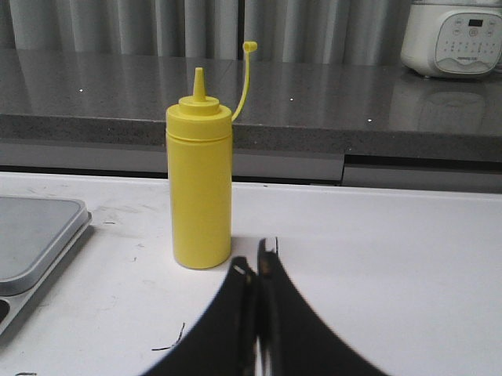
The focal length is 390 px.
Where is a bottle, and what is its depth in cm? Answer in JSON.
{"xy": [199, 121], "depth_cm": 33.6}
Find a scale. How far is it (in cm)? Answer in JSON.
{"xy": [41, 229], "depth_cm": 40.0}
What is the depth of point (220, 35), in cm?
111.4
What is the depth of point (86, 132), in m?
0.570
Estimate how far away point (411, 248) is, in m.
0.455
